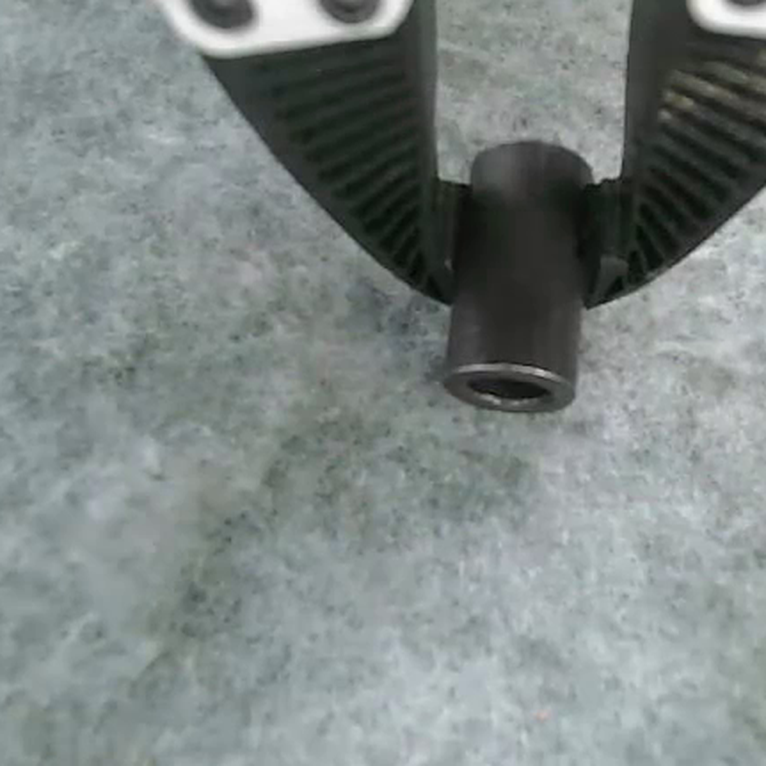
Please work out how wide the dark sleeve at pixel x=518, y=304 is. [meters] Approx. 0.02 metres
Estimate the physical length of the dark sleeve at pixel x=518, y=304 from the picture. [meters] Approx. 0.04 metres
